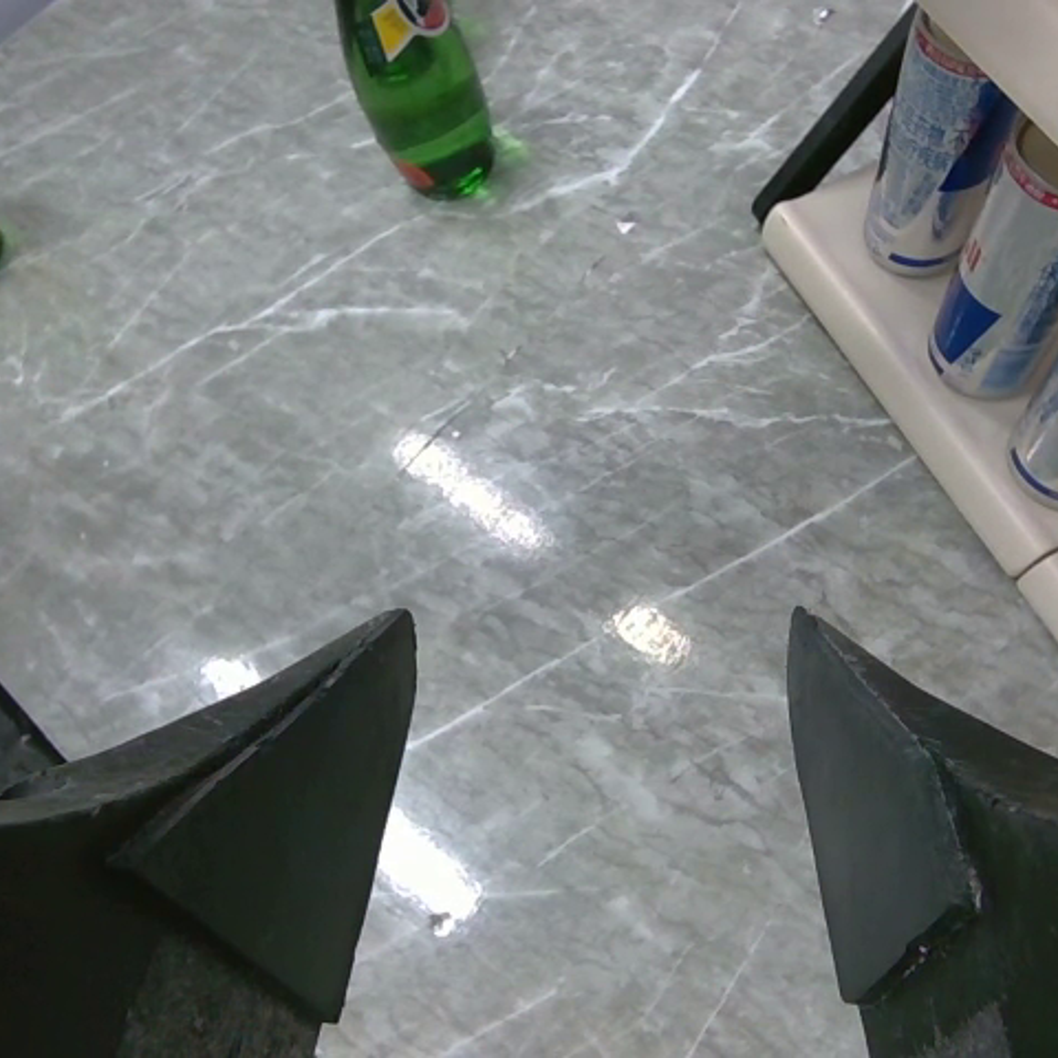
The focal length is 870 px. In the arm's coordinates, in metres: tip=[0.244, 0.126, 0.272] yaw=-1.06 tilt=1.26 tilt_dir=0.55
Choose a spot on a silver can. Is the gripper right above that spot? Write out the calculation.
Silver can: pixel (951, 115)
Where the gripper would land: (697, 782)
Error right in the picture ~ 0.119 m
Error up in the picture ~ 0.246 m
Picture right, in the arm's axes = (cos(yaw), sin(yaw)) = (cos(-1.06), sin(-1.06)) = (0.489, -0.872)
Picture up, in the arm's axes = (-sin(yaw), cos(yaw)) = (0.872, 0.489)
Move = error right * picture right + error up * picture up = 0.119 * (0.489, -0.872) + 0.246 * (0.872, 0.489) = (0.273, 0.017) m
Goal = tip + move = (0.244, 0.126) + (0.273, 0.017) = (0.517, 0.143) m
Distance to move = sqrt(0.273**2 + 0.017**2) = 0.274 m
Lined up (within 0.02 m)? 0.274 >= 0.02, so no
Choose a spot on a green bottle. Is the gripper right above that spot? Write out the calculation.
Green bottle: pixel (413, 71)
Where the gripper would land: (697, 782)
Error right in the picture ~ -0.132 m
Error up in the picture ~ 0.348 m
Picture right, in the arm's axes = (cos(yaw), sin(yaw)) = (cos(-1.06), sin(-1.06)) = (0.489, -0.872)
Picture up, in the arm's axes = (-sin(yaw), cos(yaw)) = (0.872, 0.489)
Move = error right * picture right + error up * picture up = -0.132 * (0.489, -0.872) + 0.348 * (0.872, 0.489) = (0.239, 0.285) m
Goal = tip + move = (0.244, 0.126) + (0.239, 0.285) = (0.483, 0.411) m
Distance to move = sqrt(0.239**2 + 0.285**2) = 0.372 m
Lined up (within 0.02 m)? 0.372 >= 0.02, so no
